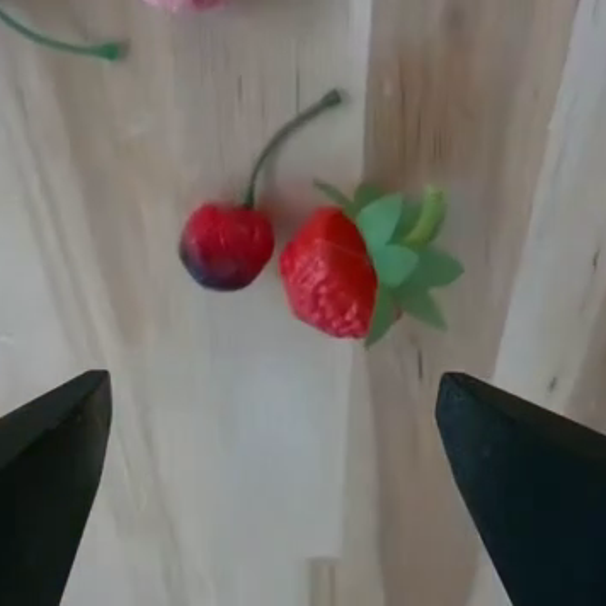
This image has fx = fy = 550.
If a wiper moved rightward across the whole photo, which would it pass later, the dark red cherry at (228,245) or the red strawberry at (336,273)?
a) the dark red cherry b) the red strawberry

b)

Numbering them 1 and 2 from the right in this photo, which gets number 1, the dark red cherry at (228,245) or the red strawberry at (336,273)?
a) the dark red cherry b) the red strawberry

b)

